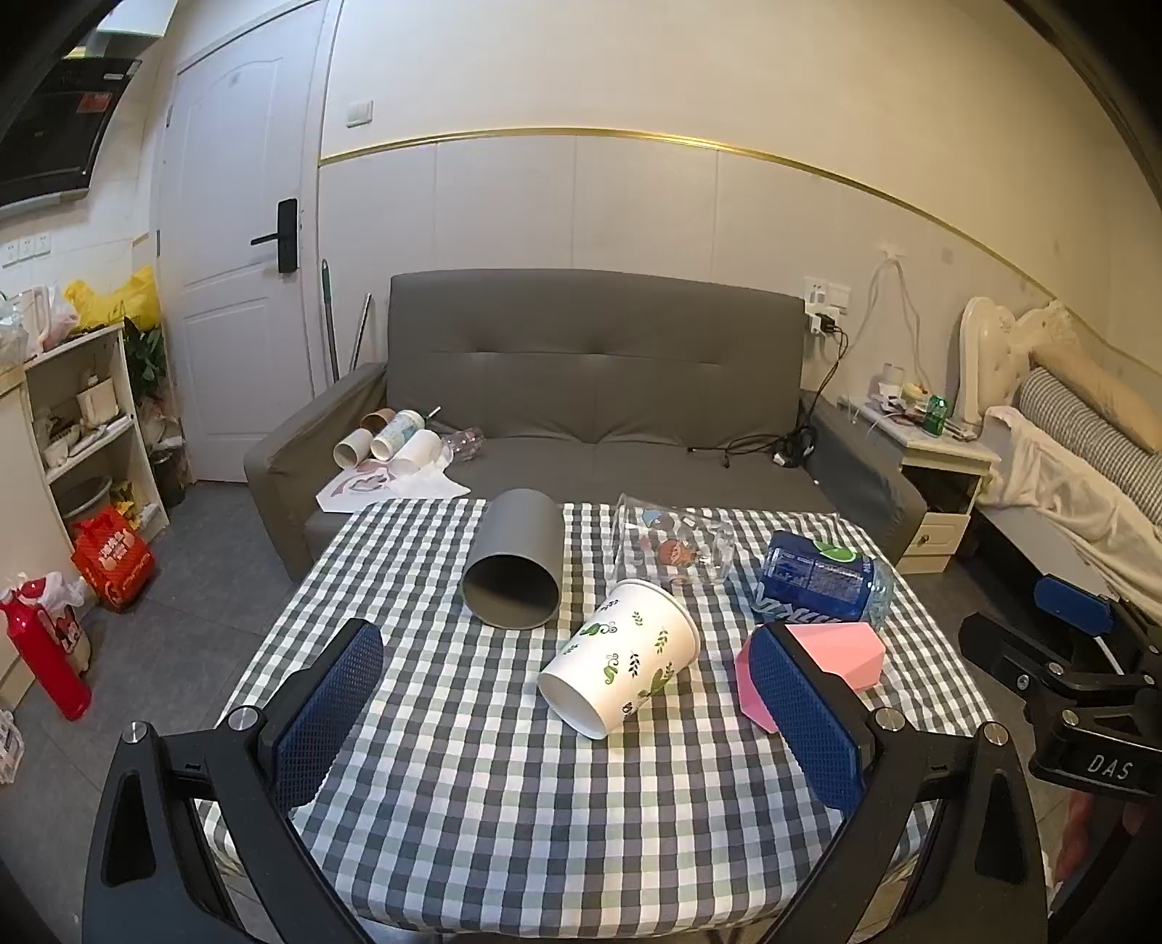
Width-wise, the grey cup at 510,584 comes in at 7 cm.
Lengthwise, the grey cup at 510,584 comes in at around 11 cm.
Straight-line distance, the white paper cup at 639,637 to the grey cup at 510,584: 14 cm.
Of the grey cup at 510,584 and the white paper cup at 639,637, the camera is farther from the grey cup.
